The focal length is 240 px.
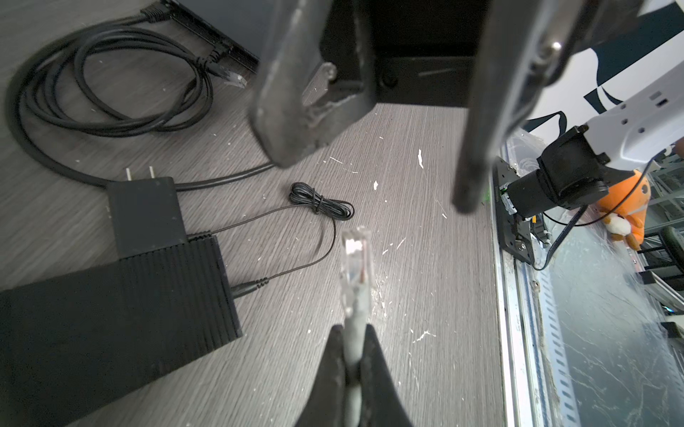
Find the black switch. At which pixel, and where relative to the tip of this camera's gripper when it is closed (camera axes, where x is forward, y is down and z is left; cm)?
(111, 314), offset (3.3, 0.5, 12.6)

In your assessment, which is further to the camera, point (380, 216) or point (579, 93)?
point (579, 93)

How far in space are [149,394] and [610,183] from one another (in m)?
0.506

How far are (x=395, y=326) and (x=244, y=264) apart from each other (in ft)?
0.498

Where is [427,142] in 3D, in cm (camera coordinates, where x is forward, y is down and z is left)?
(40.0, -9.6, -12.9)

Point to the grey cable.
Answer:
(353, 318)

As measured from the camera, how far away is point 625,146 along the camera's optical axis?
0.932 feet

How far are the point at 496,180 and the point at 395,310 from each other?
33.9cm

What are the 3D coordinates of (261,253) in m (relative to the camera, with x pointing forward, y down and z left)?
(0.202, 0.040, 0.075)

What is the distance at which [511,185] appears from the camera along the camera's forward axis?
0.415m

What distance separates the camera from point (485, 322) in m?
0.293

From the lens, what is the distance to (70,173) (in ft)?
0.527

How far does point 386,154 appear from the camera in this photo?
1.101ft

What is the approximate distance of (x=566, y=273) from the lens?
43.3cm

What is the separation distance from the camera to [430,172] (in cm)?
36.9

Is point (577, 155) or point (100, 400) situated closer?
point (100, 400)

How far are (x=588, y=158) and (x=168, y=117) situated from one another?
47.8cm

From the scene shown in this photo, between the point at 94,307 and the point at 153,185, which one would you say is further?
the point at 153,185

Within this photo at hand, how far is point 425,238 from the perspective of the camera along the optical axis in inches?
11.92

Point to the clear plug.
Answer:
(355, 265)

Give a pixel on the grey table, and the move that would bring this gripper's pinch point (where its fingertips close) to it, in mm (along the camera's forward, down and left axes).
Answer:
[425, 295], offset (173, 45, -85)
